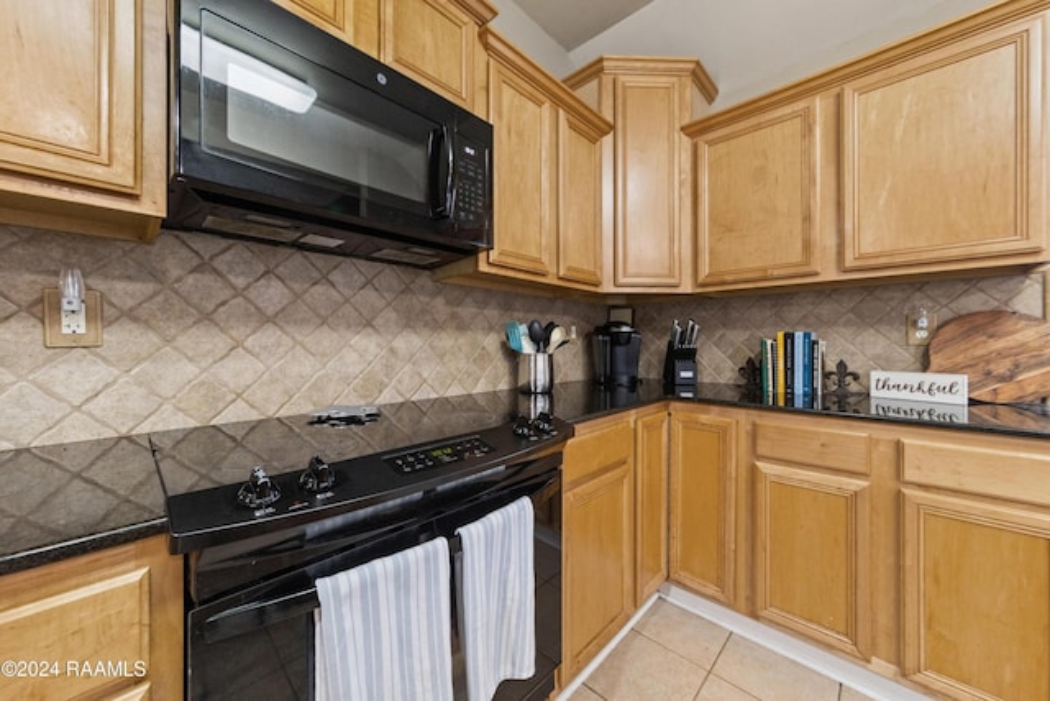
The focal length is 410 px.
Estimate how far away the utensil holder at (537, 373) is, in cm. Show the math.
Endpoints: (535, 352), (535, 394)
Physical span: about 17.4 cm
Span in pixels = 394 - 352 = 42 px
Depth = focal length * physical span / span in pixels = 410 * 17.4 / 42 = 169.9 cm
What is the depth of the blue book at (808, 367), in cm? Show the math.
Endpoints: (808, 331), (807, 395)
Physical span: about 29.3 cm
Span in pixels = sqrt((808 - 807)^2 + (395 - 331)^2) = 64 px
Depth = focal length * physical span / span in pixels = 410 * 29.3 / 64 = 187.7 cm
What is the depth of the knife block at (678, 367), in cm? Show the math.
Endpoints: (670, 341), (670, 387)
Physical span: about 23.2 cm
Span in pixels = 387 - 341 = 46 px
Depth = focal length * physical span / span in pixels = 410 * 23.2 / 46 = 206.8 cm
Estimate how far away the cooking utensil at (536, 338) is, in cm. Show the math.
Endpoints: (533, 319), (541, 352)
Physical span: about 14.3 cm
Span in pixels = sqrt((541 - 533)^2 + (352 - 319)^2) = 34 px
Depth = focal length * physical span / span in pixels = 410 * 14.3 / 34 = 172.4 cm
